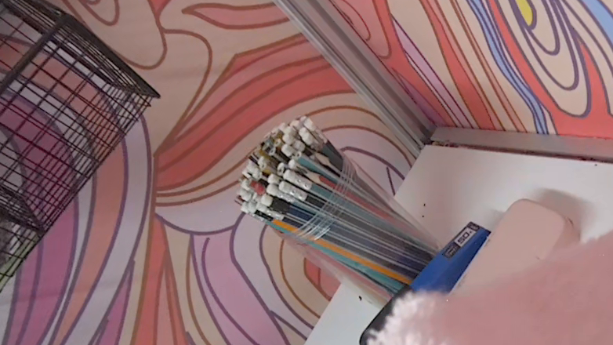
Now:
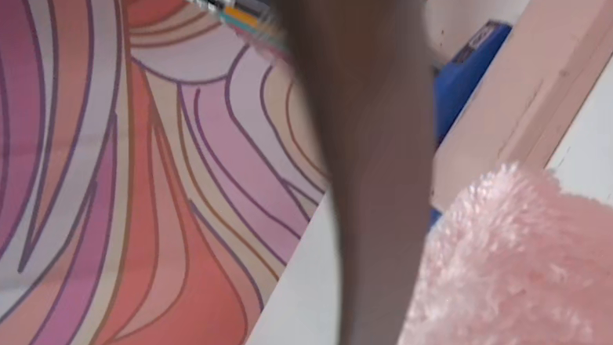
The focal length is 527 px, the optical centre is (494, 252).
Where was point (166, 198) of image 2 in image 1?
[166, 332]
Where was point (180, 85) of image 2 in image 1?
[193, 235]
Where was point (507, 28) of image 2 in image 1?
[485, 233]
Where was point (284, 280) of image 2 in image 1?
out of view
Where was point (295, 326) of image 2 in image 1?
out of view
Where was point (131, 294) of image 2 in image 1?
out of view
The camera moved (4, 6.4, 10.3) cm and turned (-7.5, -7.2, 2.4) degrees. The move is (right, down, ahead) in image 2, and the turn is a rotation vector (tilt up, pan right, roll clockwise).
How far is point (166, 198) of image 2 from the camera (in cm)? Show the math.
In image 1: (166, 332)
Lens distortion: small
Without the rotation = (166, 332) rotated by (7.5, 7.2, -2.4) degrees = (257, 271)
Shift in x = 257 − 166 = 91 px
Pixels from centre = 257 − 494 = -237 px
Depth = (focal length × move right − pixels from centre × move ahead) / shift = (527 × 4 − (-237) × 10.3) / 91 = (2108 − (-2441.1)) / 91 = 4549.1 / 91 = 50.0 cm
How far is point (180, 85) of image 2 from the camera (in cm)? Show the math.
In image 1: (193, 235)
Lens distortion: small, but non-square pixels can throw off triangulation
Estimated depth ≈ 48.9 cm
